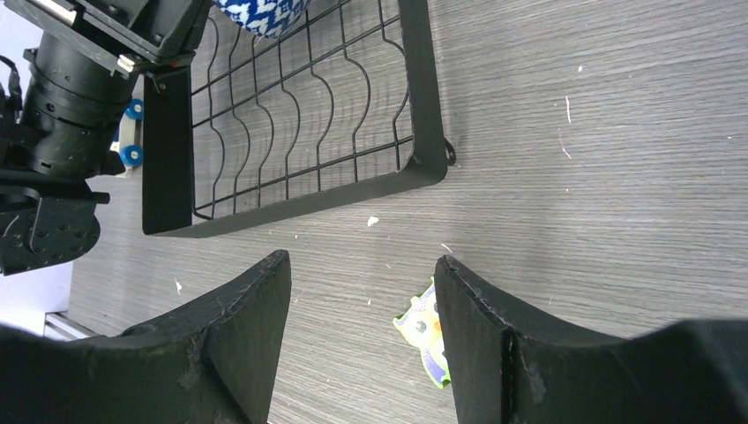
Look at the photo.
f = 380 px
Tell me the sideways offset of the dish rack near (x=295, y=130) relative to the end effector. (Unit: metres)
left 0.065 m
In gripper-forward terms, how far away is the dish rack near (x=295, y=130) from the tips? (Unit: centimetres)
approx. 20.7 cm
